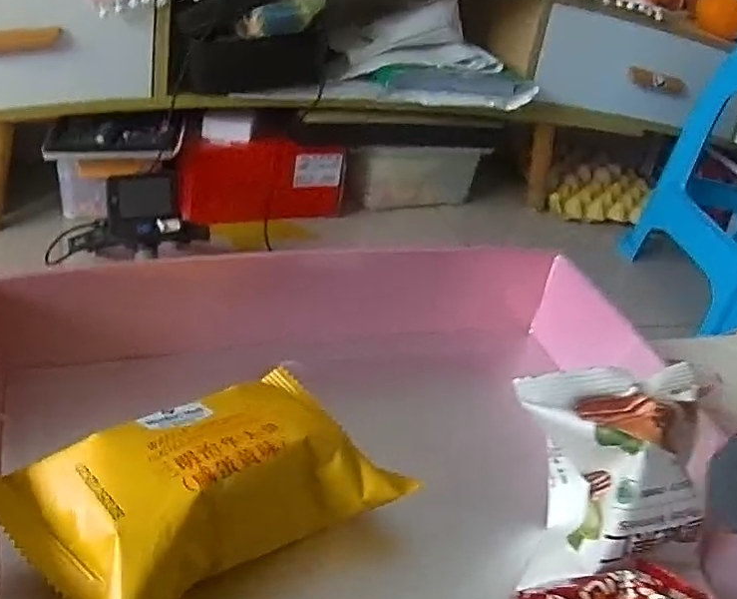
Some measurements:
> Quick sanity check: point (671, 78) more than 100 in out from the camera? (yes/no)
no
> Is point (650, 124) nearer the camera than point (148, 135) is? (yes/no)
no
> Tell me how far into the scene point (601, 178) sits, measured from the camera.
54.5 in
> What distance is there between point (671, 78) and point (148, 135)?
33.2 in
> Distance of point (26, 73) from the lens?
33.2 in
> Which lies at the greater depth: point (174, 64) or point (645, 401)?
point (174, 64)
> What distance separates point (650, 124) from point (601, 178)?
7.6 in
